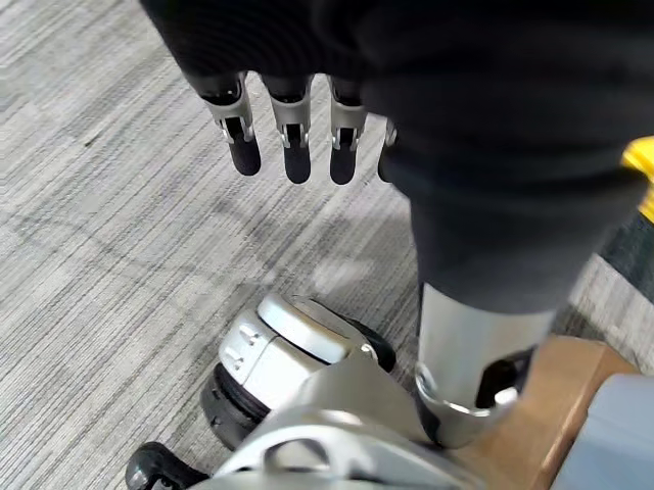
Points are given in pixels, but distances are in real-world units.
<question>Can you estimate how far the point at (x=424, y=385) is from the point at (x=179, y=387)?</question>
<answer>approximately 18.4 inches</answer>
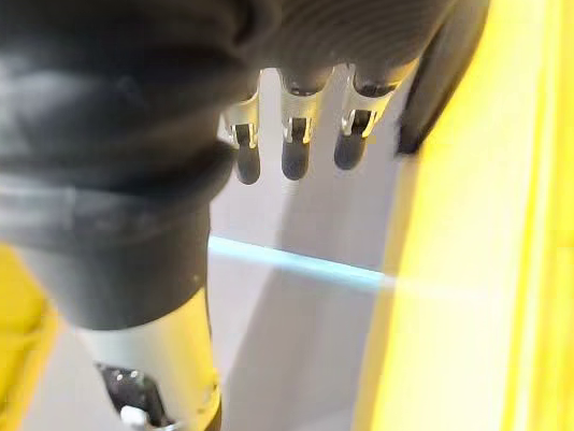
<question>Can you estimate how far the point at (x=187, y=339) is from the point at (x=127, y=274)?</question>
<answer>approximately 1.0 inches</answer>
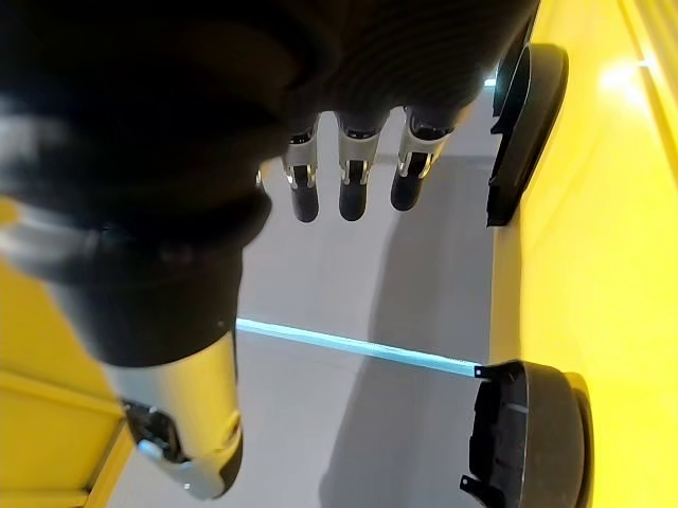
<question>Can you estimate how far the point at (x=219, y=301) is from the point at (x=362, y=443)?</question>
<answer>approximately 33.7 inches</answer>
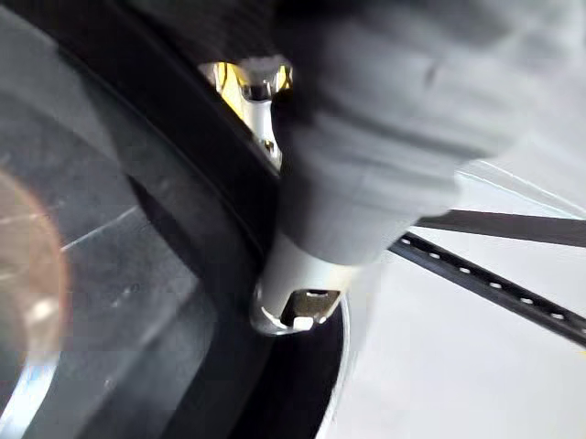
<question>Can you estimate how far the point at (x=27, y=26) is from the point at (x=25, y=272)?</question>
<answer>approximately 2.8 inches</answer>
